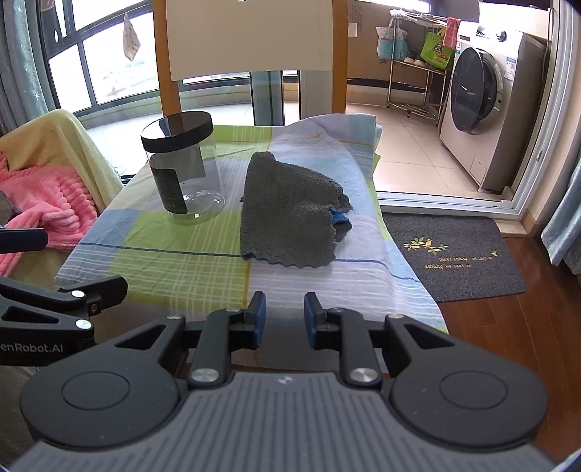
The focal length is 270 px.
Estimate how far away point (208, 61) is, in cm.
43.1
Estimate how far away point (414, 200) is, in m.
0.97
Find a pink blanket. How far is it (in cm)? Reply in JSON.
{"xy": [53, 199], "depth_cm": 44.6}
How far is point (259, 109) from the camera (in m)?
0.79
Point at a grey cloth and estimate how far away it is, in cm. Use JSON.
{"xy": [287, 227], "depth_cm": 28.9}
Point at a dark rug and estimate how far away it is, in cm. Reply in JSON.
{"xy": [460, 257], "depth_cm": 78.3}
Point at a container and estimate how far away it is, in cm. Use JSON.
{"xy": [178, 143], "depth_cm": 25.2}
